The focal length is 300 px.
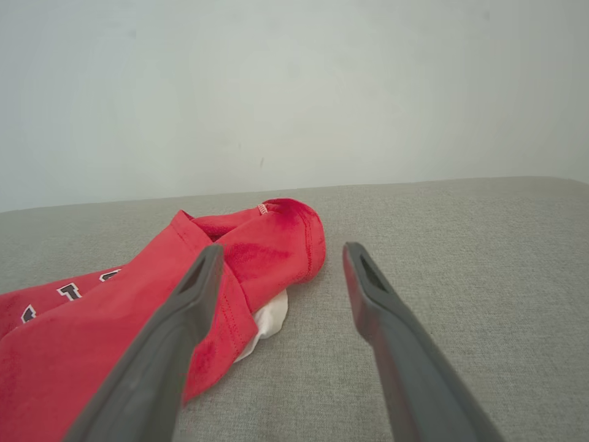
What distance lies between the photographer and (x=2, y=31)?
55.5 centimetres

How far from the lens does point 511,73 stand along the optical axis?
48.9 cm

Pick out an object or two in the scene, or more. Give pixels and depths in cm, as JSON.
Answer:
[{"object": "garment", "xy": [84, 331], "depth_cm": 18.5}]

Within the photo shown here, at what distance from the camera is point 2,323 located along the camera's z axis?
0.728 feet

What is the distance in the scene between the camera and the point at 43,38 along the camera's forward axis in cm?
55.3

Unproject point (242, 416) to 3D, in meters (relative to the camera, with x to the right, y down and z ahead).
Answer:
(-0.031, 0.115, 0.168)

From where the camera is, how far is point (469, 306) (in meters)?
0.21

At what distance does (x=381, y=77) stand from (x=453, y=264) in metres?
0.38

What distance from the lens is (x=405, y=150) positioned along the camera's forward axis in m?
0.56

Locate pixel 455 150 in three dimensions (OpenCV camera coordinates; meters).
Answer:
(0.293, -0.128, 0.553)

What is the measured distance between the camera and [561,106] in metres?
0.50

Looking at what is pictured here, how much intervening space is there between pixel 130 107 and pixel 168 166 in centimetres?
12.7

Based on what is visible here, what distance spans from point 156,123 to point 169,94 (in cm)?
6.2

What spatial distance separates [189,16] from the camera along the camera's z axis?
0.51 meters

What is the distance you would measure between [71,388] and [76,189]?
65.5cm

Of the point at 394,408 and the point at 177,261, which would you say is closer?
the point at 394,408

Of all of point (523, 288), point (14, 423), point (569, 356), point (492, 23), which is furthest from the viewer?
point (492, 23)

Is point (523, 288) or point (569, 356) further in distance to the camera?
point (523, 288)
